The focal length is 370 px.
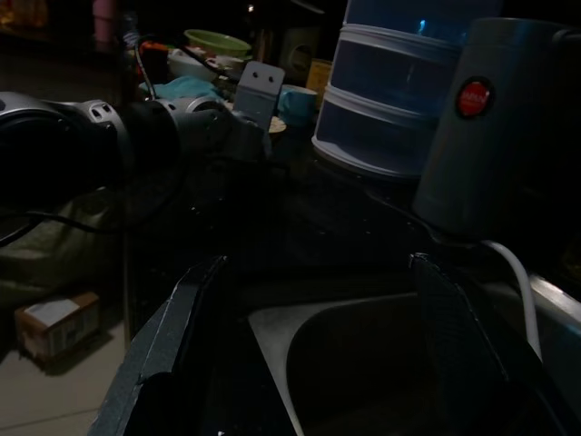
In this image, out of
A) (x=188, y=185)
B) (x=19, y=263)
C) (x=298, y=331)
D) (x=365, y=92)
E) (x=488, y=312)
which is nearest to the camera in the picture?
(x=488, y=312)

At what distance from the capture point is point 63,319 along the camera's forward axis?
1.00 metres

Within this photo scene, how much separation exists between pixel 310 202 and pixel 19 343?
1.11m

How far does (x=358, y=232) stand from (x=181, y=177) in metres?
0.20

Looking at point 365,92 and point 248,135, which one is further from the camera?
point 365,92

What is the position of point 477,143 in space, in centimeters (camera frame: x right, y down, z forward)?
(20.7, -7.3, 40.1)

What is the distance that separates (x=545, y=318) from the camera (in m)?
0.40

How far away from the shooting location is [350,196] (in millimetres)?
498

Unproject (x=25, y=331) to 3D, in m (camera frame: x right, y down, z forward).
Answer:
(-0.730, 0.336, 1.000)

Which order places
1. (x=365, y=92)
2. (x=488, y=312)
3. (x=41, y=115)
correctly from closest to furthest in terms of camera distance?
(x=488, y=312) → (x=41, y=115) → (x=365, y=92)

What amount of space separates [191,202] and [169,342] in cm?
29.6

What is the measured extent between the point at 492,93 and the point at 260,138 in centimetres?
25.0

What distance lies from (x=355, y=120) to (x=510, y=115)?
0.906ft

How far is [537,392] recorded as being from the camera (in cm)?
6.2

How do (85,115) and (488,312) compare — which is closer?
(488,312)

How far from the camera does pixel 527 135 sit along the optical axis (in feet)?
1.27

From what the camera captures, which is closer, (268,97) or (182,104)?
(182,104)

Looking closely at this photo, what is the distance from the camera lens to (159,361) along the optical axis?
6.8cm

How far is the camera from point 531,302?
390mm

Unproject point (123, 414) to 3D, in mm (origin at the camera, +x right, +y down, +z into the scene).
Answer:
(-28, 34, 60)

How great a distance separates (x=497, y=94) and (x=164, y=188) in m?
0.35

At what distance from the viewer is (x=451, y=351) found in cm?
8.4

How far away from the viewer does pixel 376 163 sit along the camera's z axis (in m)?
0.60
